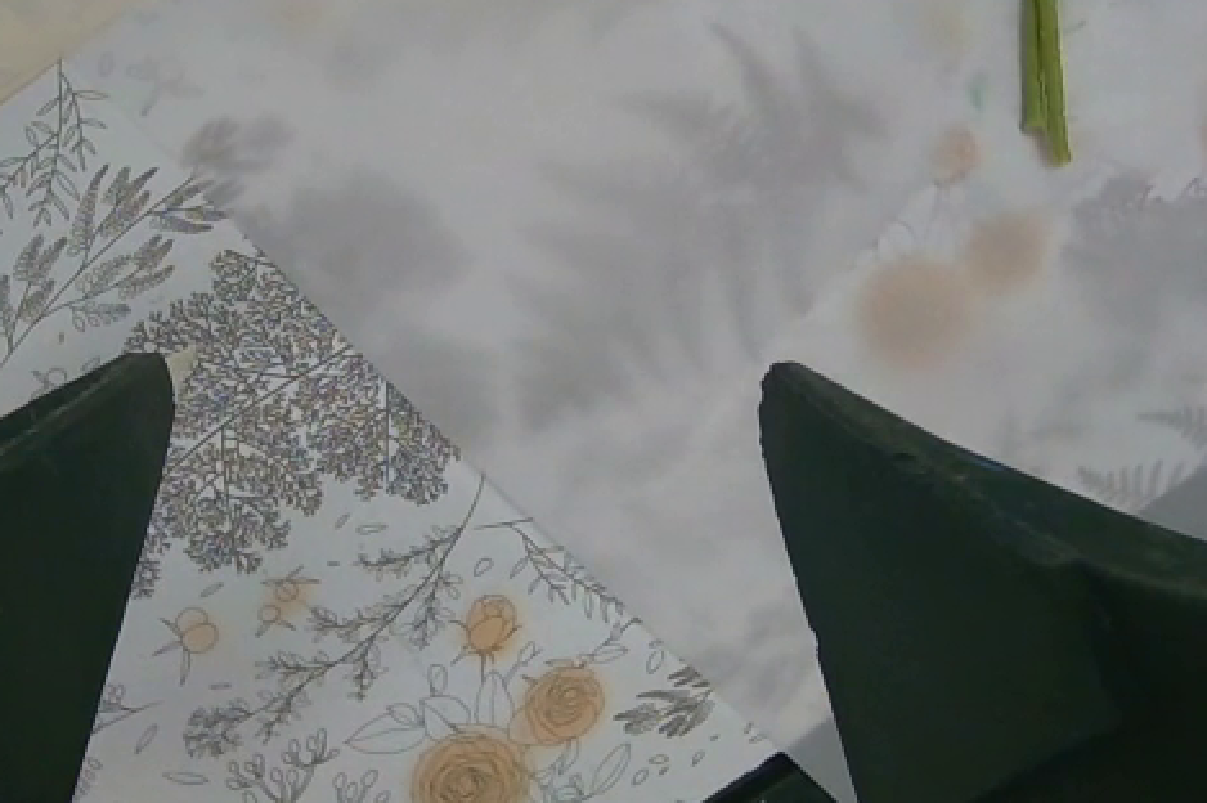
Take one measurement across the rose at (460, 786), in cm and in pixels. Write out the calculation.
Actual span ≈ 3.8 cm
Endpoints: (413, 786), (526, 786)
Apparent span = 526 − 413 = 113 px
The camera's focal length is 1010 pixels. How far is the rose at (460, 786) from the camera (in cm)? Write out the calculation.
Depth = focal length × actual span / apparent span = 1010 × 3.8 / 113 = 34.0 cm
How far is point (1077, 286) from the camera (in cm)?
35.0
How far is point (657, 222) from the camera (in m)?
0.32
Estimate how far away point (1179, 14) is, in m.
0.34
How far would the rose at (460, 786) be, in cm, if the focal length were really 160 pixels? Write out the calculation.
Depth = focal length × actual span / apparent span = 160 × 3.8 / 113 = 5.4 cm
